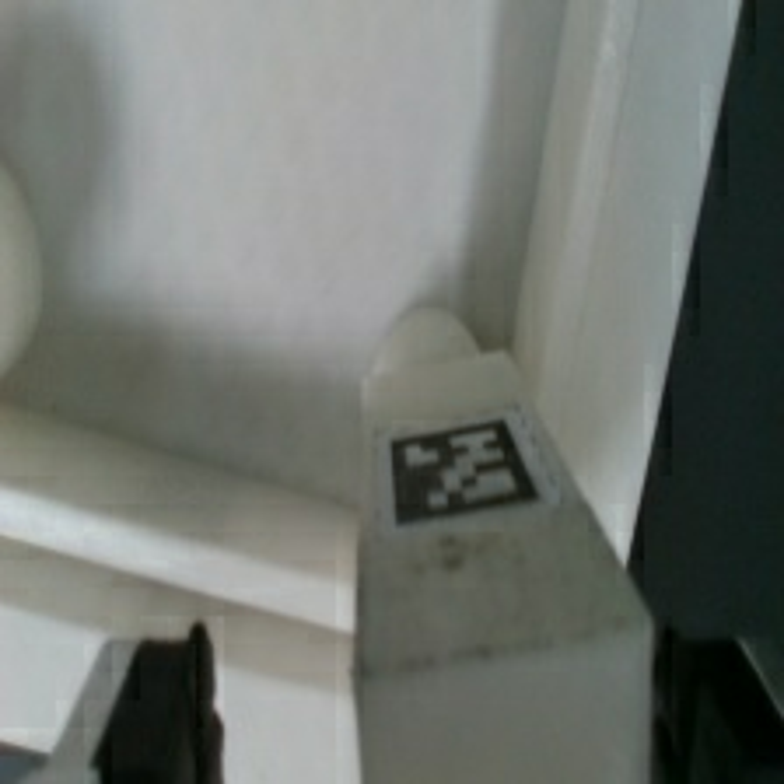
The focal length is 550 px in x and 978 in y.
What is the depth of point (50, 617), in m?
0.125
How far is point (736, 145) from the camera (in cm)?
14.1
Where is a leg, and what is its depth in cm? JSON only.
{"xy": [456, 474], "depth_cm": 8.4}
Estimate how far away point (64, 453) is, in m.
0.129
